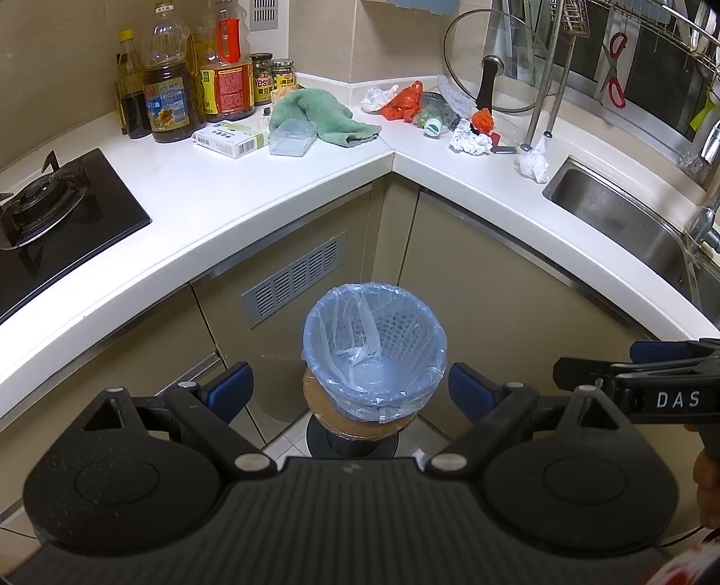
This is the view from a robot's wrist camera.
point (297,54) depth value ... 707 millimetres.
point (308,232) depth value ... 528 millimetres.
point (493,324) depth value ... 588 millimetres.
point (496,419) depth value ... 74 millimetres.
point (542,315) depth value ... 495 millimetres.
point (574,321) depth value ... 453 millimetres.
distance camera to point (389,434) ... 644 millimetres.
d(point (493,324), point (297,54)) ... 784 millimetres.
